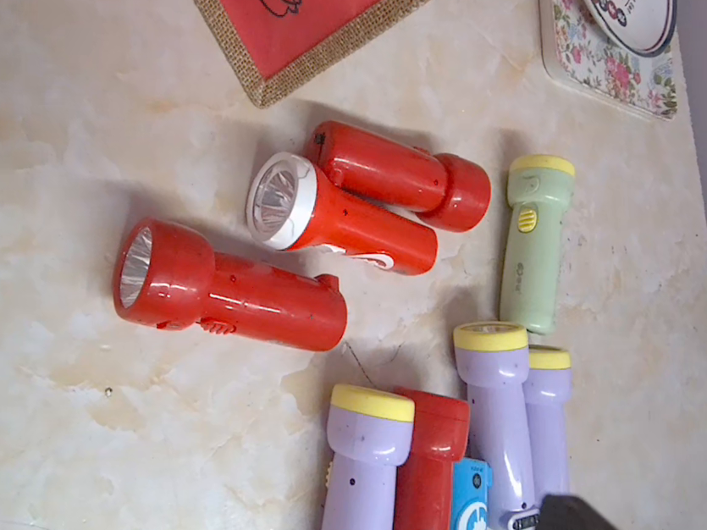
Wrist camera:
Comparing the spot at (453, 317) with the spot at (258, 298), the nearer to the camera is the spot at (258, 298).
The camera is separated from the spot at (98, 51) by 259mm.
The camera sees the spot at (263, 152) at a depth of 323mm.
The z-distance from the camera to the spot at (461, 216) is 379mm.
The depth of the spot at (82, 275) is 250mm.
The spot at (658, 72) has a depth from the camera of 657mm.
